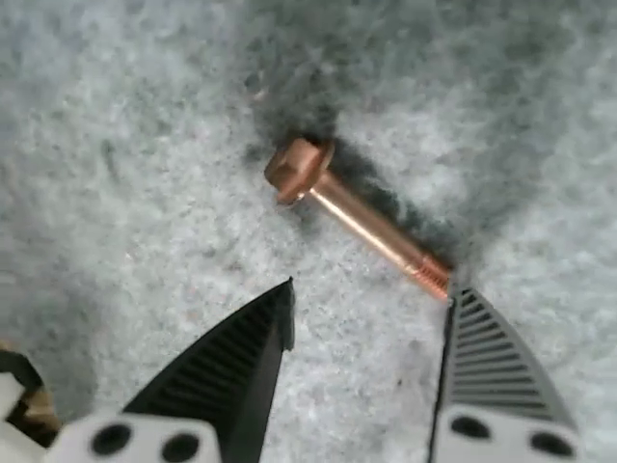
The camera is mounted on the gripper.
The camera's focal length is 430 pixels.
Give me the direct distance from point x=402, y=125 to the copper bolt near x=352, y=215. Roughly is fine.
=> The segment joining point x=402, y=125 and the copper bolt near x=352, y=215 has a length of 26 millimeters.
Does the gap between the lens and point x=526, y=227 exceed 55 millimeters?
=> yes
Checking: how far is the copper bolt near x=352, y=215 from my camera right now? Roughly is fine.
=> The depth of the copper bolt near x=352, y=215 is 115 millimeters.
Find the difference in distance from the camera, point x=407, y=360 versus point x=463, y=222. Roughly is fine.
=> Point x=407, y=360 sits deeper in the scene than point x=463, y=222, by 25 millimeters.
